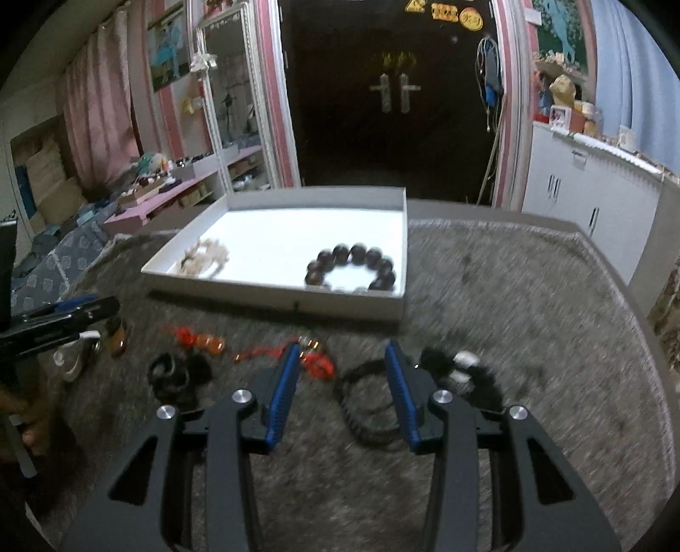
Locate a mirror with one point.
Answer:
(233, 102)

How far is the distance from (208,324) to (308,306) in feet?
0.360

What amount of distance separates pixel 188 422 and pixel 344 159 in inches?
74.57

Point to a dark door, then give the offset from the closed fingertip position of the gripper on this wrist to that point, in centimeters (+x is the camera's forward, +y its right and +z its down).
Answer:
[395, 94], offset (122.9, 35.5, -123.5)

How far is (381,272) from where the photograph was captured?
262 mm

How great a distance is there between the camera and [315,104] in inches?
59.22

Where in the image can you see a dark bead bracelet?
(353, 266)

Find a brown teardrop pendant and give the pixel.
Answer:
[115, 336]

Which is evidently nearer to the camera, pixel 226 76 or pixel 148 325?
pixel 148 325

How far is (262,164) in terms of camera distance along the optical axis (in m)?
2.229

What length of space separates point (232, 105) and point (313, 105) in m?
0.610

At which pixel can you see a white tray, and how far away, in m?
(271, 299), 0.244 m

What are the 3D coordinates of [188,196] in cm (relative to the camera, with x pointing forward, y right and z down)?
(141.0, -97.2, -52.5)

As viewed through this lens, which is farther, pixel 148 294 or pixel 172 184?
pixel 172 184

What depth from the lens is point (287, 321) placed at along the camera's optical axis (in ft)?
0.796

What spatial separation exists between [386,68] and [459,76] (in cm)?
48.0

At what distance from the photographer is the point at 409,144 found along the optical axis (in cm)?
155.9

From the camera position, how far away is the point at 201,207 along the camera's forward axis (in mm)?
555

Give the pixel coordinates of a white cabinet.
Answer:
(595,195)

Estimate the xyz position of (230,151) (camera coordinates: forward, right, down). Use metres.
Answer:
(1.618, -0.806, -0.929)

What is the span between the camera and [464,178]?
1608 millimetres

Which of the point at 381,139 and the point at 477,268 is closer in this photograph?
the point at 477,268

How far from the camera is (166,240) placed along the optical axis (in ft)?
1.350
